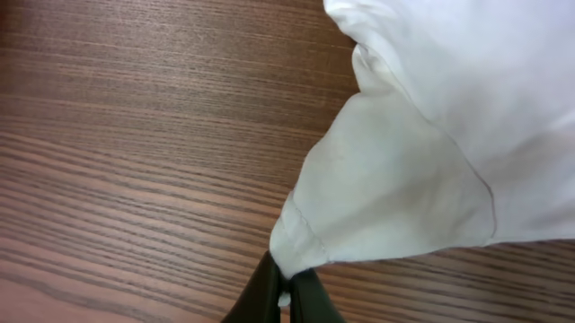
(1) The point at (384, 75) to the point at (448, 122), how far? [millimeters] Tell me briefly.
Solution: The real-world distance between the point at (384, 75) and the point at (448, 122) is approximately 45 mm.
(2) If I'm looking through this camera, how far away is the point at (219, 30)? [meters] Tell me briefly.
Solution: The depth of the point at (219, 30) is 0.165 m.
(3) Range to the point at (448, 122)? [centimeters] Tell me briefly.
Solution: From the viewpoint of this photo, the point at (448, 122) is 16.4 cm away.
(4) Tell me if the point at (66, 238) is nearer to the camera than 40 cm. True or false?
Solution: true
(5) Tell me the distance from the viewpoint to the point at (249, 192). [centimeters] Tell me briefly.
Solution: The distance between the lens and the point at (249, 192) is 18.7 cm.
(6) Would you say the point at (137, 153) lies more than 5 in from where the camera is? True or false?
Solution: true
